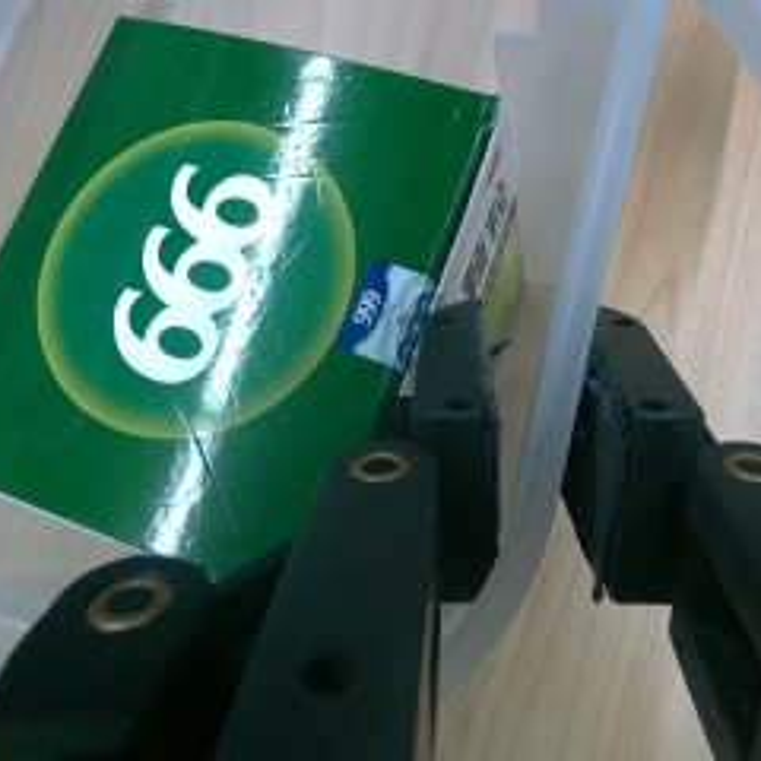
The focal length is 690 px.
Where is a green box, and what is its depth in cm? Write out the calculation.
Position in the image: (182, 350)
Endpoints: (101, 530), (303, 54)
Apparent size = √((303 − 101)² + (530 − 54)²) = 517 px
True size ≈ 8.2 cm
Depth = focal length × true size ÷ apparent size = 690 × 8.2 ÷ 517 = 10.9 cm
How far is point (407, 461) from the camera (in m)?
0.075
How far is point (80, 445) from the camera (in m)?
0.102
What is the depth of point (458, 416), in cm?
7.6
